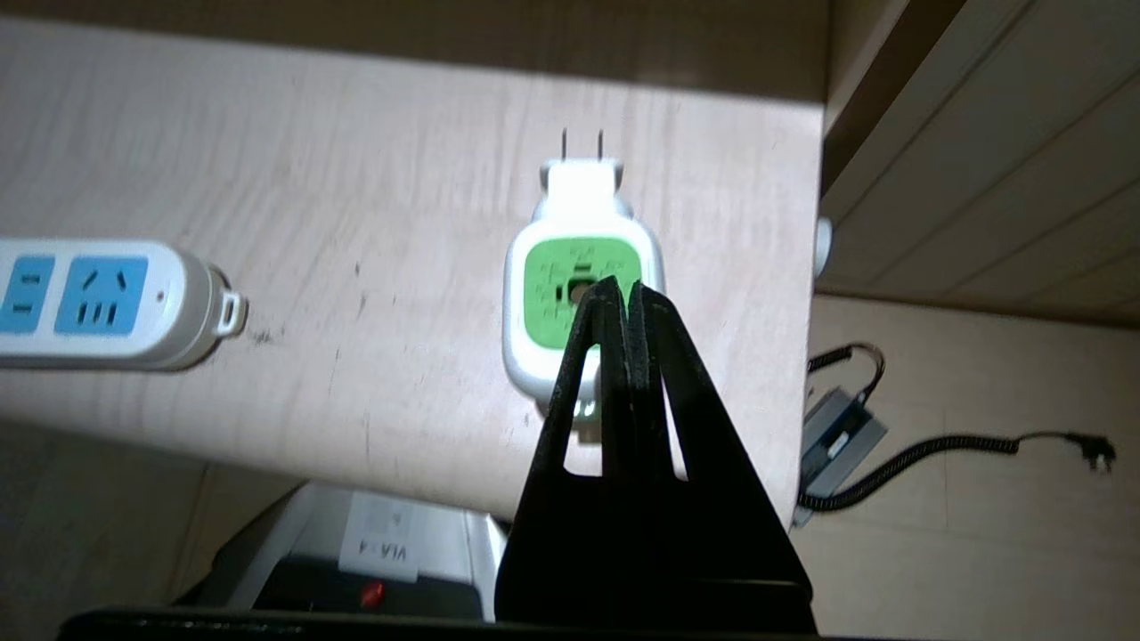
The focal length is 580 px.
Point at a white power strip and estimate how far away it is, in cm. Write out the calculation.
Location: (117, 304)
Edges: (121, 369), (123, 240)
Size in the image = √((123 - 121)² + (369 - 240)²) = 129 px
Real size ≈ 5.6 cm
Depth = focal length · real size / size in the image = 580 · 5.6 / 129 = 25.2 cm
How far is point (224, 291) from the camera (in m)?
0.27
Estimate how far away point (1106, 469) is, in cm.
93.5
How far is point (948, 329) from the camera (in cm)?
101.7
